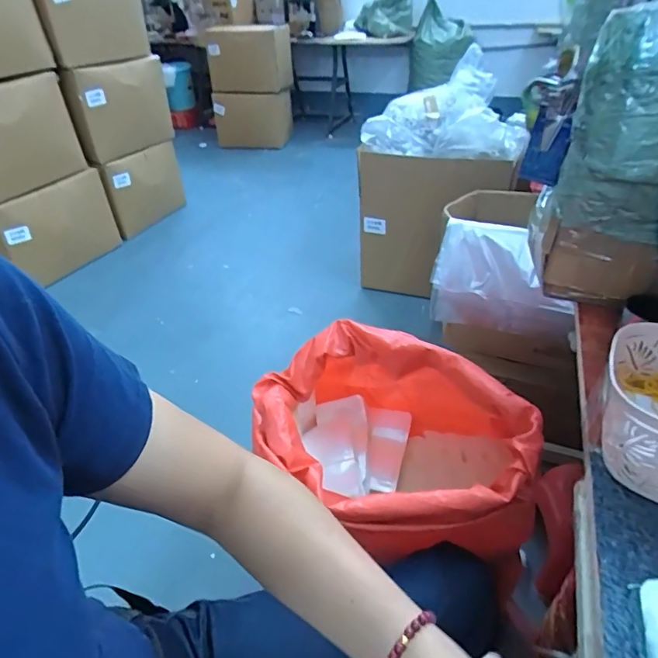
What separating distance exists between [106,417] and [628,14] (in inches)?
25.82

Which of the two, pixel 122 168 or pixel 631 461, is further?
pixel 122 168

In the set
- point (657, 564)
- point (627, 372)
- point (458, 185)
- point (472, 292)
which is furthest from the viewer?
point (458, 185)

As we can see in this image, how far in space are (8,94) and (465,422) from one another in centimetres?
213.7

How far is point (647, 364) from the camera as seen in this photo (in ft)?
1.657

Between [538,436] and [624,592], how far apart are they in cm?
21.4

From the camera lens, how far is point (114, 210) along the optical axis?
220.2cm

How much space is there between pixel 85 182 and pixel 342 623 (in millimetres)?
2262

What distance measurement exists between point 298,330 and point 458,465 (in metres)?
1.179

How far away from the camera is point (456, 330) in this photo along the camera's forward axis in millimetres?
1278

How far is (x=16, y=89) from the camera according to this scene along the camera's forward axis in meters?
1.839

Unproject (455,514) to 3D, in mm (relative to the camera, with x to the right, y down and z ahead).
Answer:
(155, 227, 558)

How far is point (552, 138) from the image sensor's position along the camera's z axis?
2.360 feet

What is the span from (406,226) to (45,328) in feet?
5.280

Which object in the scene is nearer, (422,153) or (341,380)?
(341,380)

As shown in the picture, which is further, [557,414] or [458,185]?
[458,185]

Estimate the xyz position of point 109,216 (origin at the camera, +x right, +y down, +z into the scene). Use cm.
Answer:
(-104.1, -53.6, 217.7)

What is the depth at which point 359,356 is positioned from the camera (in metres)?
0.768

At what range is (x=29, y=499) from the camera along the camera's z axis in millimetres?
206

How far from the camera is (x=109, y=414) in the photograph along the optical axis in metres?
0.268

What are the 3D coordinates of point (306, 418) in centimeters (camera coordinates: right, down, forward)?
(-4.3, 17.2, 88.1)

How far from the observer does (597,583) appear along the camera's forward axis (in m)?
0.387

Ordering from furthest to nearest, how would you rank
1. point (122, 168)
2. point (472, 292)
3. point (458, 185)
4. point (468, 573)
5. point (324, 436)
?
point (122, 168) → point (458, 185) → point (472, 292) → point (324, 436) → point (468, 573)
